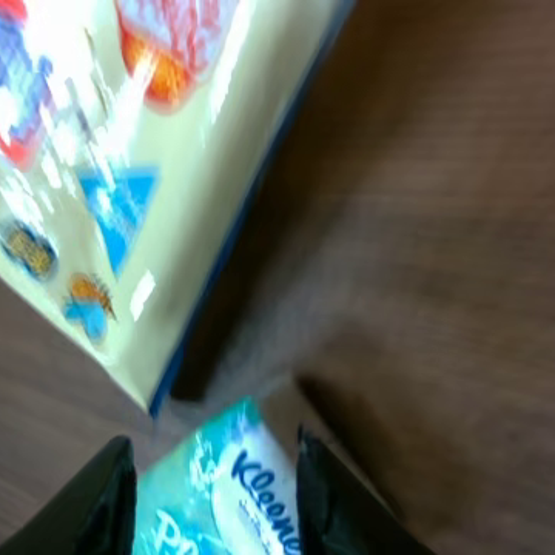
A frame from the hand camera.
[request] With respect to the gripper, is the snack packet at <71, 121> located on the left or on the right? Tell me briefly.
[reply] Left!
[request] After going 4 cm forward, am I still short of the snack packet at <71, 121>? (yes/no)
[reply] yes
[request] To get the snack packet at <71, 121> straight ahead of the gripper, up or down in its camera view? Tell me briefly.
[reply] Up, as the camera sees it.
